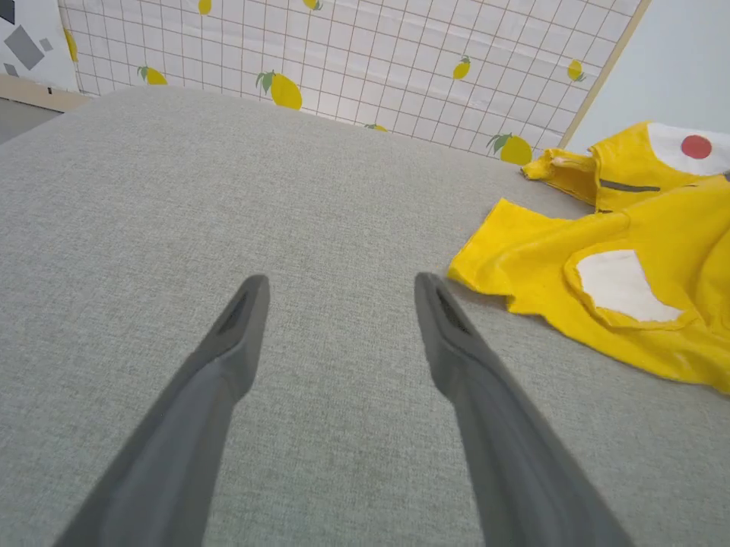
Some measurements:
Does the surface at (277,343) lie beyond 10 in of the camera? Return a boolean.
False
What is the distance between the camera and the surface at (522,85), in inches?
Roughly 32.5 in from the viewpoint.
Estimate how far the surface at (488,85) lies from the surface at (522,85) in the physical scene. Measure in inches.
About 2.9 in apart.
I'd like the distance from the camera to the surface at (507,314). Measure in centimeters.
The surface at (507,314) sits about 23.1 cm away.
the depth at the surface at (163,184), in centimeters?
Roughly 24.6 cm from the viewpoint.
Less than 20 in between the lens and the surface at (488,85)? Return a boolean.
False
